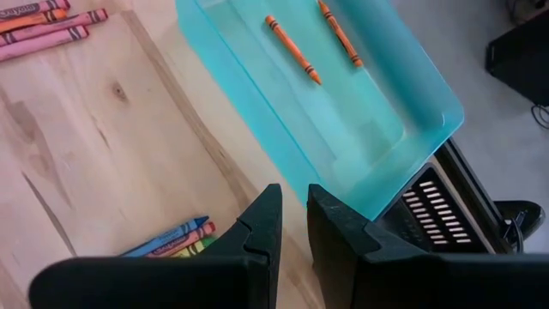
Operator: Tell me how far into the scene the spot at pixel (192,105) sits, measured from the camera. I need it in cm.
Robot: Roughly 25.1 centimetres from the viewpoint.
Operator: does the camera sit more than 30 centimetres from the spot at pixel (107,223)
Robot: no
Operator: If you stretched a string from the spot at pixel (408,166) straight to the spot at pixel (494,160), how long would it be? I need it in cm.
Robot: Approximately 191.9 centimetres.
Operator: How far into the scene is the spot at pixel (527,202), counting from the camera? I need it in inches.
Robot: Maybe 13.7 inches.
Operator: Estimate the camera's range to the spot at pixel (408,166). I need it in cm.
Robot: It's roughly 26.1 centimetres from the lens.
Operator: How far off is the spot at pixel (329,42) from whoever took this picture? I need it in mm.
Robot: It's about 324 millimetres away.
